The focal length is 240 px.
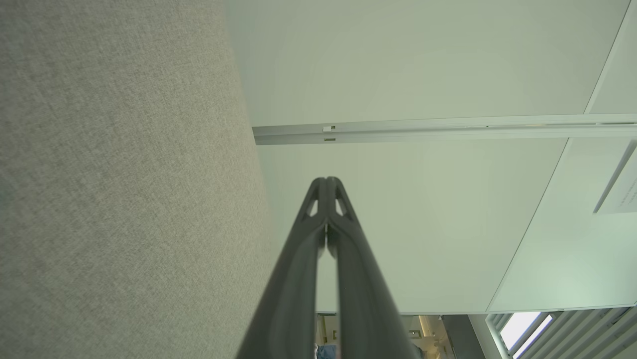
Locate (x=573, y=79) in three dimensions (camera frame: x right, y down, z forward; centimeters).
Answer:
(67.3, -23.8, 61.0)

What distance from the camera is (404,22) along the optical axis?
0.574 m

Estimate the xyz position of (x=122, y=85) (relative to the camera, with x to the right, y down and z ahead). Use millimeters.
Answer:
(-134, -57, 160)

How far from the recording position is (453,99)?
654mm

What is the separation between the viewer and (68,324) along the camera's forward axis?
0.404 feet

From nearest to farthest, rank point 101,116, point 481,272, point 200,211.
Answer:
point 101,116, point 200,211, point 481,272

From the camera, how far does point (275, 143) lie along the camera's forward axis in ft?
2.433

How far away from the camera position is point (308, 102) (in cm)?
68.5

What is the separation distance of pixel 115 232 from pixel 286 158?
61.9cm

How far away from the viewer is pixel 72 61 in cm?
12.8

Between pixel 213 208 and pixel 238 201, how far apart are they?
6.8 centimetres

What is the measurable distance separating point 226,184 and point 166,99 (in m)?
0.128

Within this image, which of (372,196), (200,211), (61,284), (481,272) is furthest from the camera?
(481,272)

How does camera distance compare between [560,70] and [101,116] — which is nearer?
[101,116]

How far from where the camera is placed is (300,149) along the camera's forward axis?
75.0 cm

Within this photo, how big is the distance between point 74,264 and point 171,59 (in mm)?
171

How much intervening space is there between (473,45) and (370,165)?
0.407 meters

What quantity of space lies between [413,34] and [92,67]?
0.635m

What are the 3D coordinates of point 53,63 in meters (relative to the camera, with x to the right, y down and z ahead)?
(-0.140, -0.055, 0.118)

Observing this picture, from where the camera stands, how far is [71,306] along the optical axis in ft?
0.411

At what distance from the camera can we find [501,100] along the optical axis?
64.6cm

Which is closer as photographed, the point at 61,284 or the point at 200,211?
the point at 61,284

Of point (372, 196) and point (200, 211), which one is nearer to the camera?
point (200, 211)
